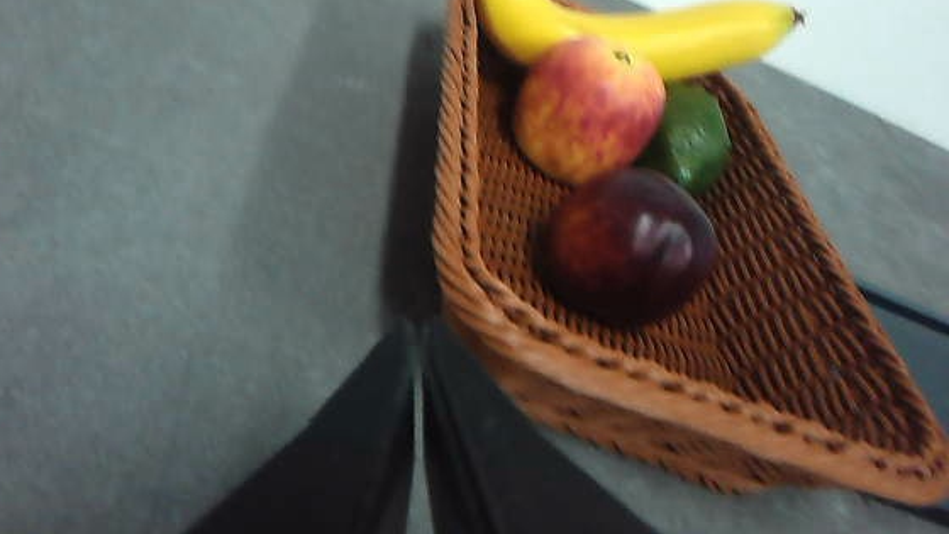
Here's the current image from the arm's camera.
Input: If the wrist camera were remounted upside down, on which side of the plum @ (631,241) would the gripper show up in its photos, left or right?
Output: Right.
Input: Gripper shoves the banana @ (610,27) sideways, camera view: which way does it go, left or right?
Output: Right.
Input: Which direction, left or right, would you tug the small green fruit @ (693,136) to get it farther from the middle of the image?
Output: Right.
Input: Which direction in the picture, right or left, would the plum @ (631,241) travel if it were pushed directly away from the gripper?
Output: Right.
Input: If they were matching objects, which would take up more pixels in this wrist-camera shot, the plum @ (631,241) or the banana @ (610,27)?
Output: The plum.
